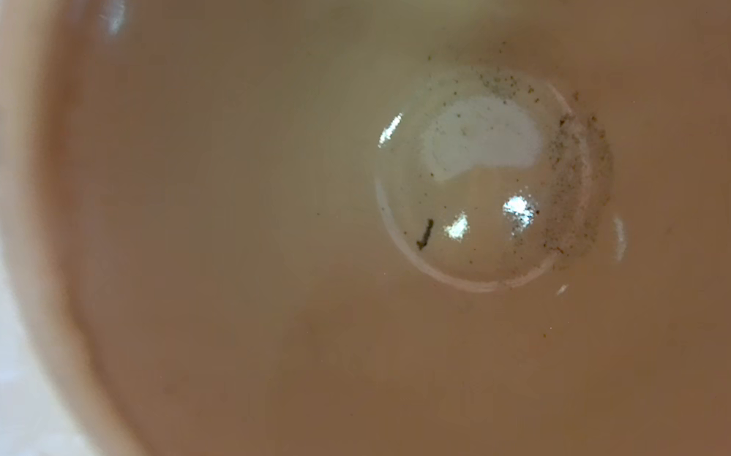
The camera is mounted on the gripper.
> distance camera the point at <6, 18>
6.0 inches
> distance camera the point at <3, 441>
6.9 inches
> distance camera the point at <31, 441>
6.8 inches
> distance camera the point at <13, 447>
6.9 inches
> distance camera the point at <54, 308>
2.6 inches
